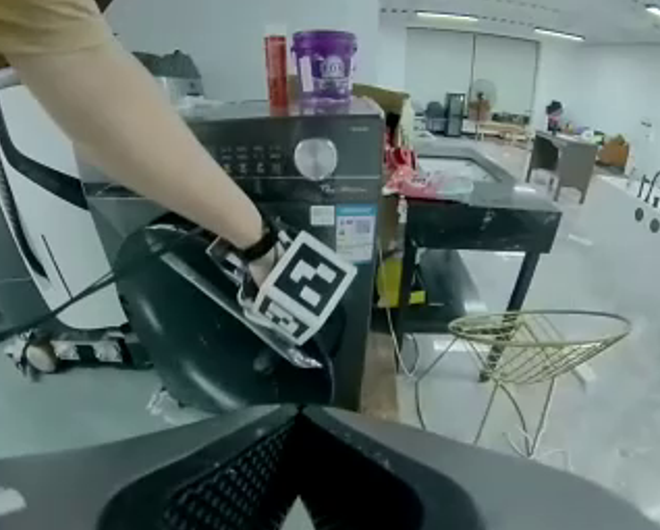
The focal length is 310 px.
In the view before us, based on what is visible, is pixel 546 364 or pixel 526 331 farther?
pixel 526 331

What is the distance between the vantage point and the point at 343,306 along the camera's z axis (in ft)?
1.998

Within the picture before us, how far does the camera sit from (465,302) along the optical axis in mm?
1282

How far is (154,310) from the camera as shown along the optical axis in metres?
0.648

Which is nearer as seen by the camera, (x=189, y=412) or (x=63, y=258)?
(x=63, y=258)

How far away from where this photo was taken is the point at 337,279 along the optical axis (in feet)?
0.937

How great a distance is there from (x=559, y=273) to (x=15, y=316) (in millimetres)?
3096

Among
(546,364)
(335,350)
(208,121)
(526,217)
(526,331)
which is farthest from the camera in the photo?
(526,331)

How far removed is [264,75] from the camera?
5.057ft

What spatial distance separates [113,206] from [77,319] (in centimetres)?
56.3

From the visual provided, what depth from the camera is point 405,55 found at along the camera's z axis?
5110 mm

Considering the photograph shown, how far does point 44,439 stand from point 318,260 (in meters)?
1.227

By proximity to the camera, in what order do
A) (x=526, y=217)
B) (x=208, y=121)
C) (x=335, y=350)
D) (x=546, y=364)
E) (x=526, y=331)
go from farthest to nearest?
1. (x=526, y=331)
2. (x=526, y=217)
3. (x=546, y=364)
4. (x=335, y=350)
5. (x=208, y=121)

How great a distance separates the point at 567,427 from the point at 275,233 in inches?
60.02

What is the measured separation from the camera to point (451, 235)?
94.1 centimetres

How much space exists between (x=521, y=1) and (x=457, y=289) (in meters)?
5.020

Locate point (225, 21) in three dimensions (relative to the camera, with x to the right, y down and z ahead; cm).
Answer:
(-54.4, -130.4, 137.3)

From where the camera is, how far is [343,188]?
0.483 m

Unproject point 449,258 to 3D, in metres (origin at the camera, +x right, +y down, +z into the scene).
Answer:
(0.618, -0.030, 1.592)

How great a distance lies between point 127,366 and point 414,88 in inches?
244.84

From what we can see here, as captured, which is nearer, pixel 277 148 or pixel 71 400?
pixel 277 148

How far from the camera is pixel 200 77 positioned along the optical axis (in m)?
1.447

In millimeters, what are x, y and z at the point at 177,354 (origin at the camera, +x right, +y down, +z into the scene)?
(-380, 227, 725)
